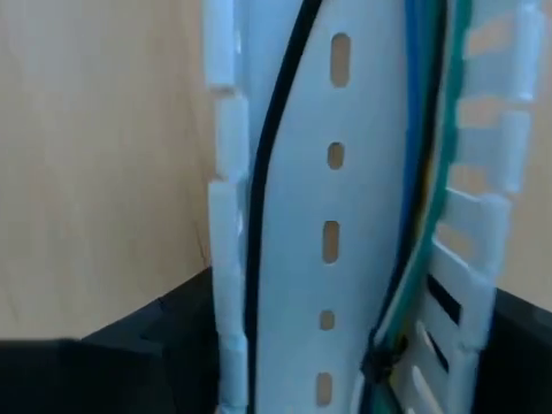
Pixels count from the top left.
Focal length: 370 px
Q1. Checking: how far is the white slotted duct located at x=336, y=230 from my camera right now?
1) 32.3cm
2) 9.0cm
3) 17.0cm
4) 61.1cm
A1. 2

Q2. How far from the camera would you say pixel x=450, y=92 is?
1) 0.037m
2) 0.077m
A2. 2

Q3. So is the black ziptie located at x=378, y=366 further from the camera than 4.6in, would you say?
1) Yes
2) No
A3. 2

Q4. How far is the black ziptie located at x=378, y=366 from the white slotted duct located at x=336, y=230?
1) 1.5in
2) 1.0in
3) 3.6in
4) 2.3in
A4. 1

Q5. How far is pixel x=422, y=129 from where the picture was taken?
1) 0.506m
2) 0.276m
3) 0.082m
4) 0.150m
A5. 3

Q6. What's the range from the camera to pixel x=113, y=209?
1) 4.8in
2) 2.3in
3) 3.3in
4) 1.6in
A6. 3

